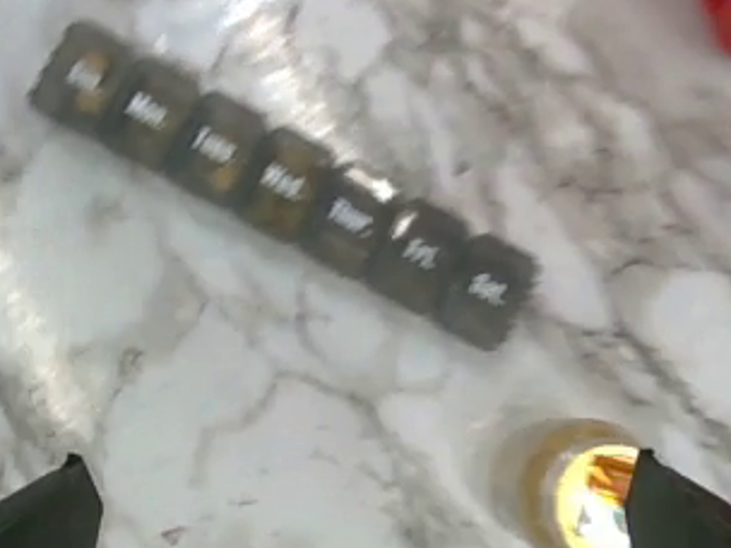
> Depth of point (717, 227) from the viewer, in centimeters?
About 38.0 cm.
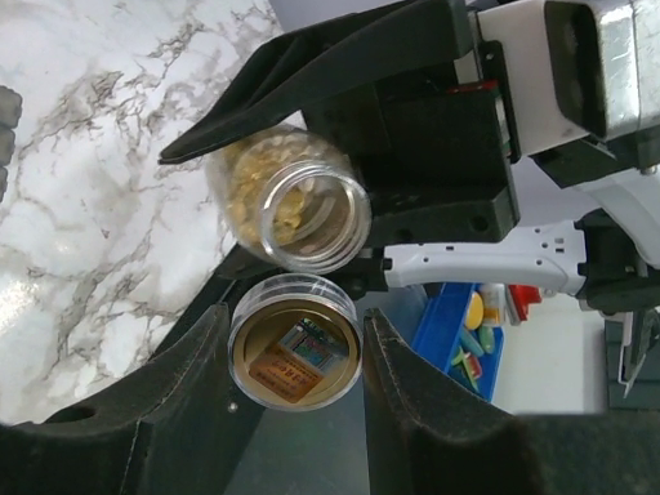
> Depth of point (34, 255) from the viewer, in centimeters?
About 37.5 cm.
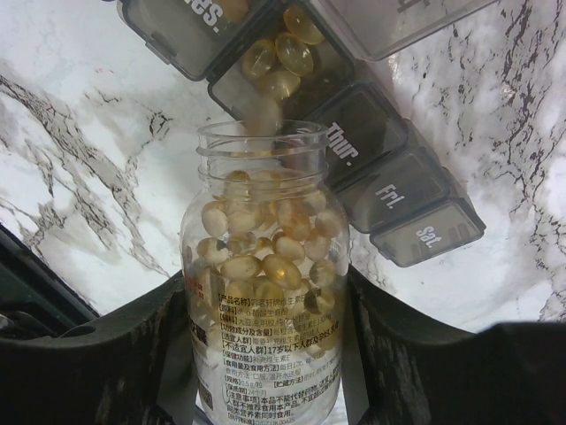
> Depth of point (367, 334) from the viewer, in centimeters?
About 7.0 cm.
